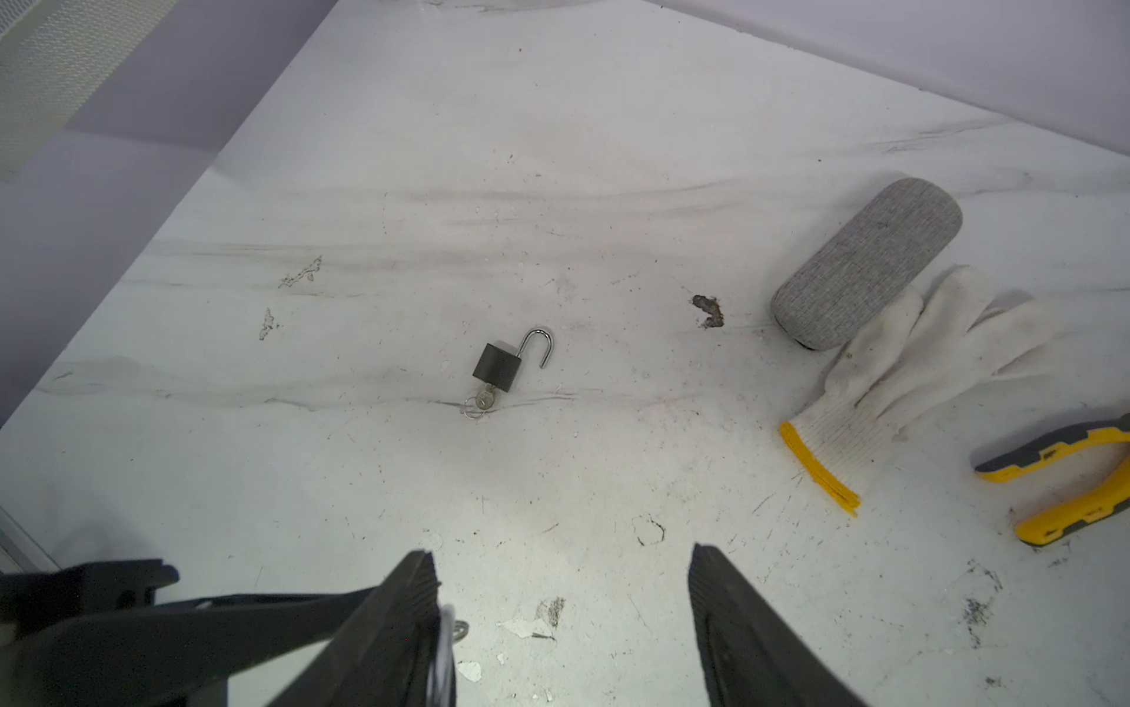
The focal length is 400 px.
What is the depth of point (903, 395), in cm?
28.1
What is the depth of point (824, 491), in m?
0.287
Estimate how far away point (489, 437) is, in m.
0.320
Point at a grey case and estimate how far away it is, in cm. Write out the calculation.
Pixel: (868, 263)
Opposite edges: (790, 338), (942, 189)
Apparent size = √((942 - 790)² + (338 - 189)²) = 213 px
Actual size ≈ 16.0 cm
Distance = focal length · actual size / apparent size = 400 · 16.0 / 213 = 30.0 cm
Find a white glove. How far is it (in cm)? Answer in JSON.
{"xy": [918, 366], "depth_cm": 28.3}
